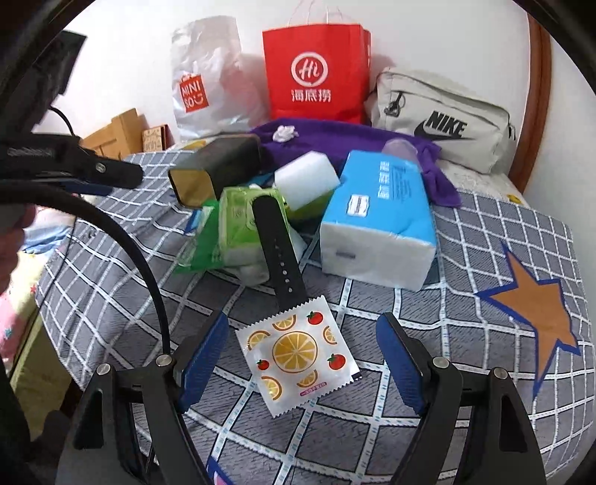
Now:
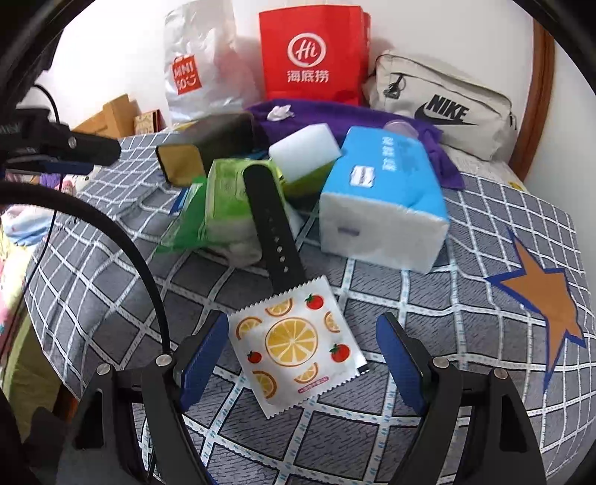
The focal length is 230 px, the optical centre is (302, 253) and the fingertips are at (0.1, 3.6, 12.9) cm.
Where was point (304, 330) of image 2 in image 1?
[305, 342]
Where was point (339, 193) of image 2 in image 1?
[337, 223]
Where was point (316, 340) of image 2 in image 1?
[316, 350]
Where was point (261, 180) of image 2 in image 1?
[268, 210]
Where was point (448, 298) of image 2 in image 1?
[437, 313]
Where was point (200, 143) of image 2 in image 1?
[210, 168]
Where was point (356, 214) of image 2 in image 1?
[352, 241]
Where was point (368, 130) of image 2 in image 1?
[366, 155]
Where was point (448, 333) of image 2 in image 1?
[435, 345]
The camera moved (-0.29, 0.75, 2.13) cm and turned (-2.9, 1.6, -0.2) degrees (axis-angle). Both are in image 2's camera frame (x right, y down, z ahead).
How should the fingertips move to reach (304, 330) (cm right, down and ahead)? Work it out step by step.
In image 1: (305, 342)
Lens distortion: small
Without the rotation = (305, 342) rotated by (2.9, -1.6, 0.2) degrees = (298, 329)
Disparity in x = 298 - 304 = -6 px, too small to triangulate
Depth by eye ~ 12.3 cm
Right of the camera ~ 0.1 cm
Down from the camera ~ 4.3 cm
From the fingertips = (right, down, depth) - fingertips = (0.1, 4.3, 12.3) - (0.1, 3.6, 12.9) = (0.0, 0.7, -0.6) cm
Between the fingers? yes
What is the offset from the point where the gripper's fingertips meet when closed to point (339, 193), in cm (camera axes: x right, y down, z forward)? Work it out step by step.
In image 1: (337, 223)
Lens distortion: small
Without the rotation = (337, 223) rotated by (2.9, -1.6, 0.2) degrees = (331, 211)
Disparity in y = 211 - 193 = 18 px
Pixels from centre = 211 - 253 = -42 px
Depth = (focal length * move down - pixels from centre * move ahead) / disparity = (230 * 0.75 - (-42) * 2.13) / 18 = (172.5 - (-89.46)) / 18 = 261.96 / 18 = 14.6 cm
Right of the camera = (x - centre x) * depth / focal length = (339 - 302) * 14.6 / 230 = 2.3 cm
Down from the camera = (y - centre y) * depth / focal length = (193 - 253) * 14.6 / 230 = -3.8 cm
From the fingertips = (right, down, depth) - fingertips = (2.3, -3.8, 14.6) - (0.1, 3.6, 12.9) = (2.2, -7.4, 1.7) cm
Between the fingers? no
